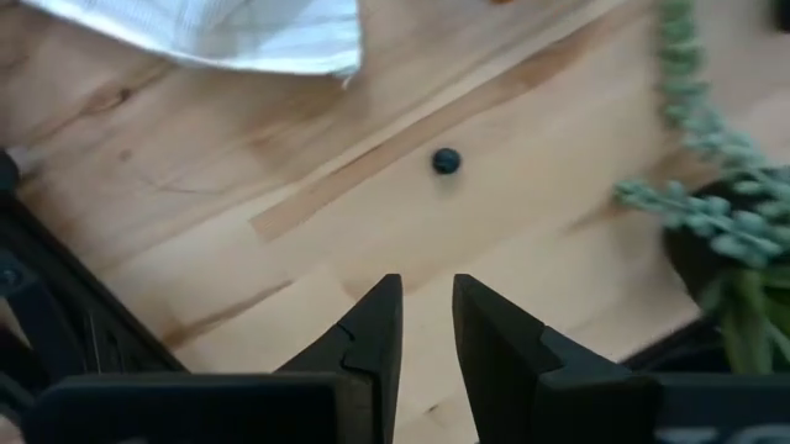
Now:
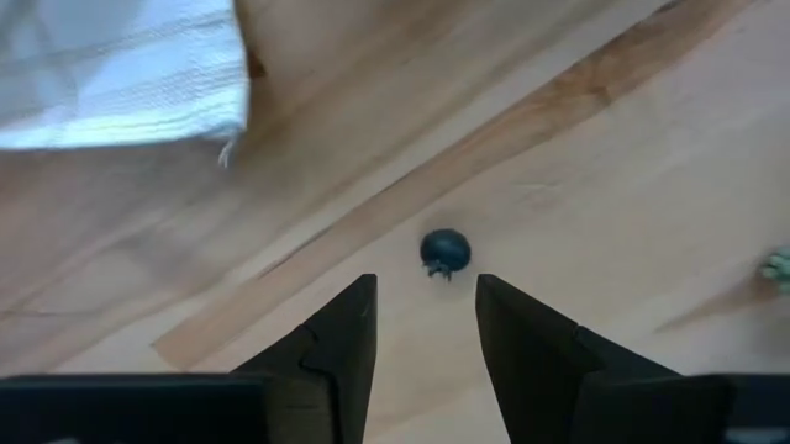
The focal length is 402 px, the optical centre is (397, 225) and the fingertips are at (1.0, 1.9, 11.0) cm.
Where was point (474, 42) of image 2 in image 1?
[467, 46]
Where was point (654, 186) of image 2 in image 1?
[557, 137]
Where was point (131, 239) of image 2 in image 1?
[260, 140]
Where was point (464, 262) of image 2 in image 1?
[458, 165]
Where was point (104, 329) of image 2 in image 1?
[224, 205]
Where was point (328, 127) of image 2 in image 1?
[390, 83]
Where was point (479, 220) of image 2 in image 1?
[466, 145]
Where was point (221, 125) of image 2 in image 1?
[346, 67]
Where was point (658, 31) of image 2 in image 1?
[556, 52]
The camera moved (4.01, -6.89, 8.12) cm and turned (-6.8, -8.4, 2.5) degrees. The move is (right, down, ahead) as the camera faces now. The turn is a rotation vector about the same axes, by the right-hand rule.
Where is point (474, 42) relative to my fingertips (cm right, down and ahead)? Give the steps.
Same point in image 1: (467, 46)
Lens distortion: small
Without the rotation = (467, 46) rotated by (6.8, 8.4, -2.5) degrees = (527, -28)
Shift in y = -28 - 42 = -70 px
Pixels from centre = -28 - 225 = -253 px
Depth = (focal length * move down - pixels from centre * move ahead) / shift = (402 * (-6.89) - (-253) * 8.12) / (-70) = (-2769.78 - (-2054.36)) / (-70) = -715.42 / (-70) = 10.2 cm
Right of the camera = (x - centre x) * depth / focal length = (474 - 397) * 10.2 / 402 = 2.0 cm
Down from the camera = (y - centre y) * depth / focal length = (42 - 225) * 10.2 / 402 = -4.6 cm
From the fingertips = (right, down, depth) - fingertips = (2.0, -4.6, 10.2) - (1.0, 1.9, 11.0) = (1.0, -6.5, -0.8) cm
If I closed now, would that point be between the fingertips? no
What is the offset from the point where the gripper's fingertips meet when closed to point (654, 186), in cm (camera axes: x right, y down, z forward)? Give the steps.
Same point in image 1: (557, 137)
Lens distortion: small
Without the rotation = (557, 137) rotated by (6.8, 8.4, -2.5) degrees = (632, 67)
Shift in y = 67 - 186 = -119 px
Pixels from centre = 67 - 225 = -158 px
Depth = (focal length * move down - pixels from centre * move ahead) / shift = (402 * (-6.89) - (-158) * 8.12) / (-119) = (-2769.78 - (-1282.96)) / (-119) = -1486.82 / (-119) = 12.5 cm
Right of the camera = (x - centre x) * depth / focal length = (654 - 397) * 12.5 / 402 = 8.0 cm
Down from the camera = (y - centre y) * depth / focal length = (186 - 225) * 12.5 / 402 = -1.2 cm
From the fingertips = (right, down, depth) - fingertips = (8.0, -1.2, 12.5) - (1.0, 1.9, 11.0) = (7.0, -3.1, 1.5) cm
If I closed now, would that point be between the fingertips? no
